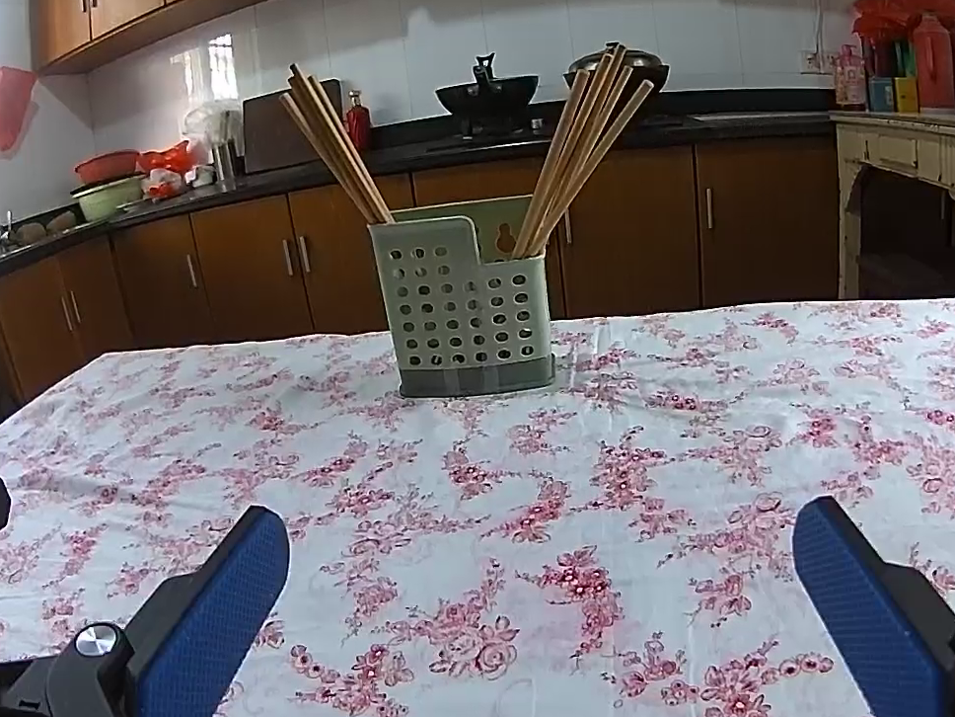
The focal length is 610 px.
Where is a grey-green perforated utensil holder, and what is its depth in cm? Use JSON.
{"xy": [470, 308], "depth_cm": 45.9}
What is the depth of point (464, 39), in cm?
196.4
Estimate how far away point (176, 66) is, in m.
2.045
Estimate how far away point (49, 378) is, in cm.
138.6
